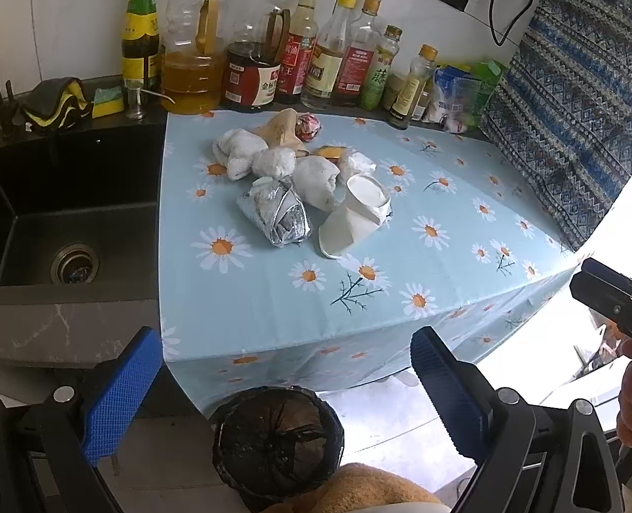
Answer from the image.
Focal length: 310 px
- the spot at (334, 2) range from camera: 0.45 m
- the spot at (237, 461) depth from viewpoint: 0.51 m
- camera-to-spot at (498, 88) distance: 0.74 m
- measured depth of the spot at (369, 423): 1.09 m
- the spot at (38, 322) camera range: 0.22 m
